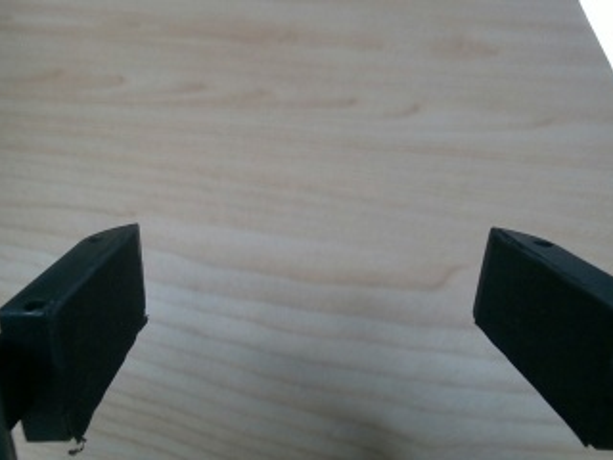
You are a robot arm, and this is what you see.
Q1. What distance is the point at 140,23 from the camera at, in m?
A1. About 0.274 metres from the camera.

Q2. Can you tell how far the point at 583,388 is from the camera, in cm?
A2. 7.3 centimetres or so.

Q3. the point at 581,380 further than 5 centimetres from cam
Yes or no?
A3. Yes

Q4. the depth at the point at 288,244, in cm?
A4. I'd estimate 17.1 centimetres.

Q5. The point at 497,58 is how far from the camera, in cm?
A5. 25.7 centimetres, roughly.

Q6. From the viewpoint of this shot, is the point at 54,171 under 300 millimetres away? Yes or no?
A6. Yes

